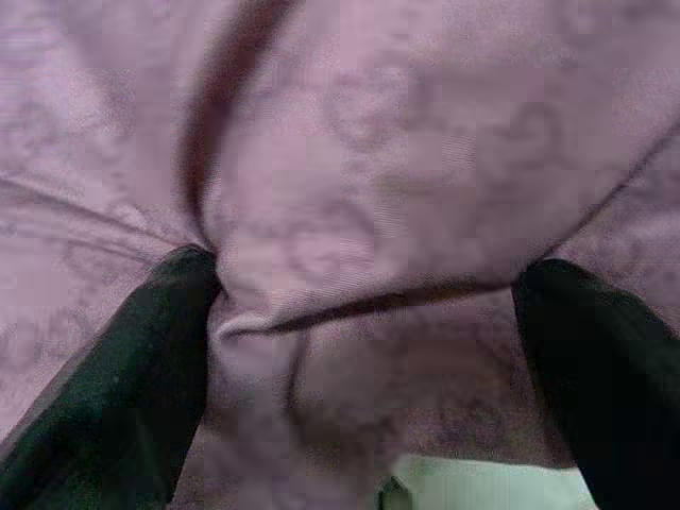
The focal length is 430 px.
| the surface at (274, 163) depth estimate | 3.0 in. |
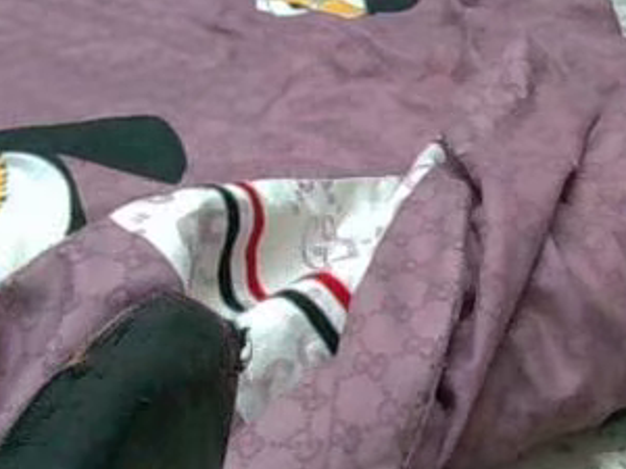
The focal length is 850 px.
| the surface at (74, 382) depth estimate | 3.0 in. |
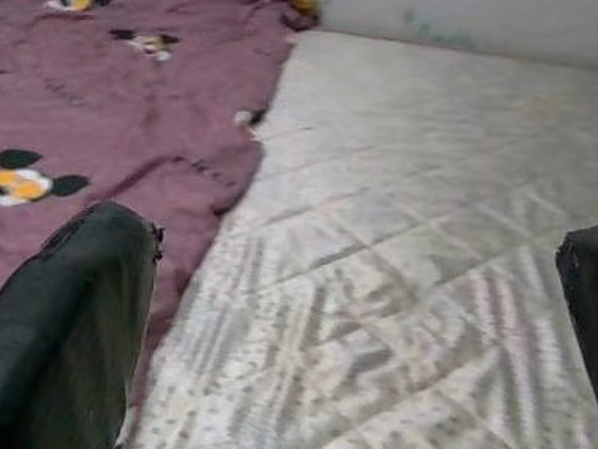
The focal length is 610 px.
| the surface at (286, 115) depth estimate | 39.5 in. |
